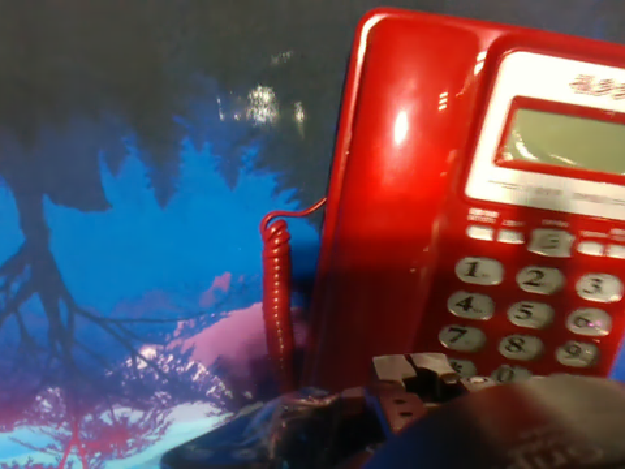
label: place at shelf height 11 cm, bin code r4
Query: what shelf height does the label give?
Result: 11 cm
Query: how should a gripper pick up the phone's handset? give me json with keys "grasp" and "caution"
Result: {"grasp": "close the jaws around the sides of the handset's middle and lift straight up", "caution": "don't pull hard on the coiled cord or press the buttons"}
Query: From the camera, how far is the telephone at pixel [507, 223] (inches)? Digits only.
Result: 11.2
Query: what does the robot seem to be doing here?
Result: reaching toward a desk phone
Query: What's the distance from my viewpoint to the white keys at pixel [529, 313] (inches)? Digits only.
Result: 11.7
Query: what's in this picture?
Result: a shiny red desk phone with a coiled cord sits on a glossy surface printed with a blue and pink scene of trees, with part of a gripper at the bottom.
